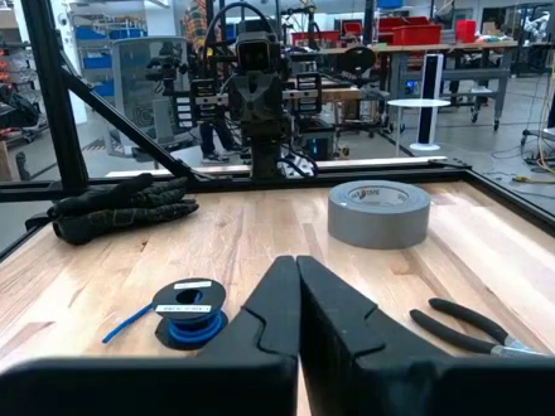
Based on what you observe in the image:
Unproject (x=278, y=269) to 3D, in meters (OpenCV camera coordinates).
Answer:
(0.000, 0.014, 0.096)

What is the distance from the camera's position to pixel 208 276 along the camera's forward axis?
1.550ft

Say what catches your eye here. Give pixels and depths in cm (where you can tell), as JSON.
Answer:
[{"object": "gloves", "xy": [120, 202], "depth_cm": 58.8}, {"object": "cords", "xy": [188, 312]}]

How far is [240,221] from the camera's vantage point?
0.623 metres

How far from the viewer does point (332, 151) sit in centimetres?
268.7

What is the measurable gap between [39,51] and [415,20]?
4.745 m

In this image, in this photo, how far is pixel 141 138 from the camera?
71.9cm

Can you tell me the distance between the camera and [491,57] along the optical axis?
4.529 metres

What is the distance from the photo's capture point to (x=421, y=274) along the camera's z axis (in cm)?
46.4

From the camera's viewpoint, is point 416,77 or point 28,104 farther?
point 416,77

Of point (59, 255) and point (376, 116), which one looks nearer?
point (59, 255)

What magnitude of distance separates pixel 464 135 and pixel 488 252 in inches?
171.26

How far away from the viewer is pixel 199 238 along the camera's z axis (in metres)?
0.569

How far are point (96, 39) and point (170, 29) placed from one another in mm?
1059

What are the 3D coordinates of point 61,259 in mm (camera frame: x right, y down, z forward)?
(-285, 67, 522)

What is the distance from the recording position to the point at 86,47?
5088 millimetres

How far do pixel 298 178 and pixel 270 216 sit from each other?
14.5 cm

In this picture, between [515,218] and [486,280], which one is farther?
[515,218]
